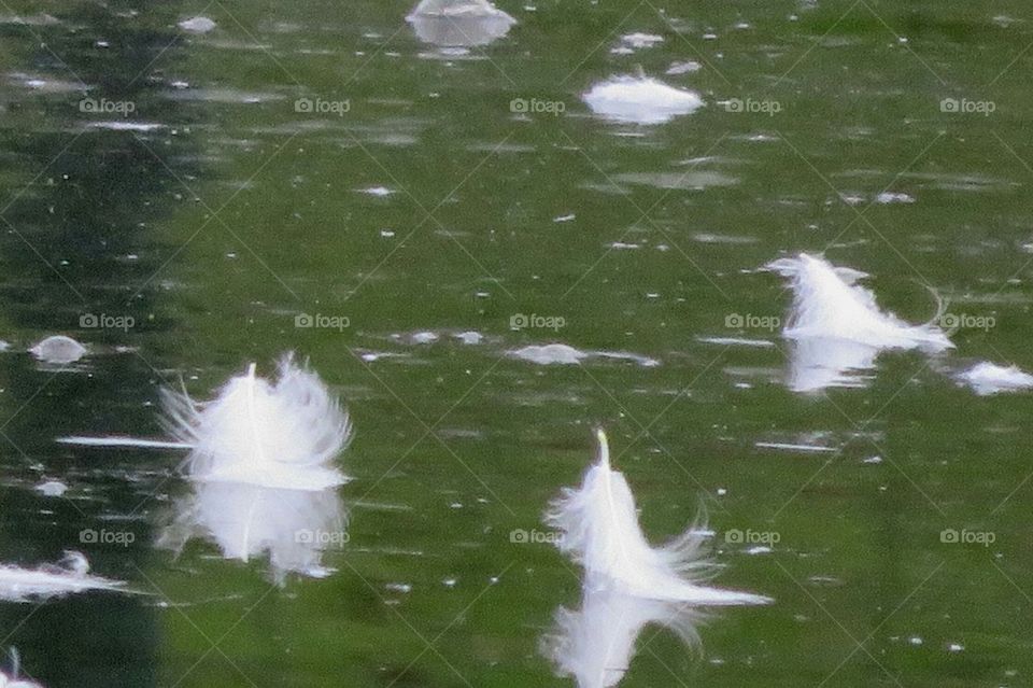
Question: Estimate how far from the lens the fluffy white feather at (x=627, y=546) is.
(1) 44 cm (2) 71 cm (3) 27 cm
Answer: 1

